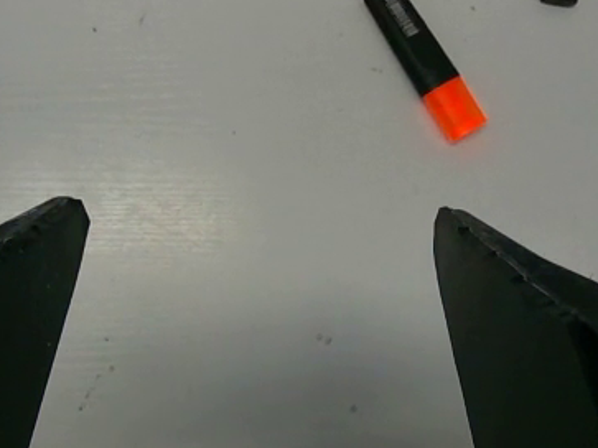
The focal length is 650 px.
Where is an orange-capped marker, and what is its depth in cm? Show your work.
Position in the image: (448, 99)
Endpoints: (406, 70), (441, 49)
Apparent span = sqrt((441 - 406)^2 + (70 - 49)^2) = 41 px
True span ≈ 2.5 cm
Depth = focal length * true span / apparent span = 650 * 2.5 / 41 = 39.6 cm
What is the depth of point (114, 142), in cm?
36.4
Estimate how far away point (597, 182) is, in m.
0.392
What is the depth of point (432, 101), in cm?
37.9
